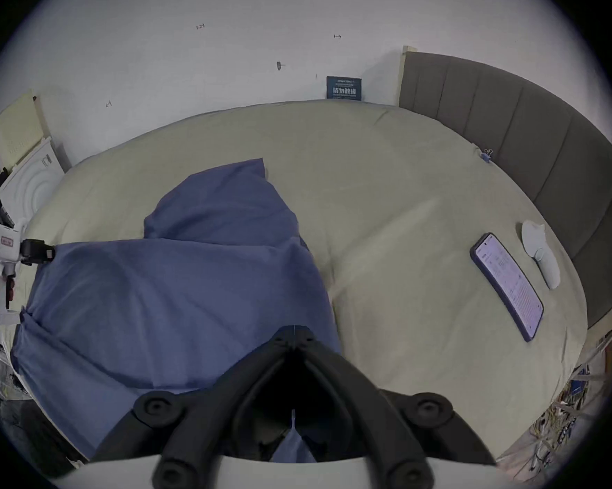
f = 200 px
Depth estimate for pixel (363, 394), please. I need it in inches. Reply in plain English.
2.0 inches.

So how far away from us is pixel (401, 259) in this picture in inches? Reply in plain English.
Somewhere near 7.9 inches.

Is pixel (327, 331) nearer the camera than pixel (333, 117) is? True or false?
True.

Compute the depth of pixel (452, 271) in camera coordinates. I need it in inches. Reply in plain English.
7.5 inches.

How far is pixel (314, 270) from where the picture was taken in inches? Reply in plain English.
It's 6.8 inches away.

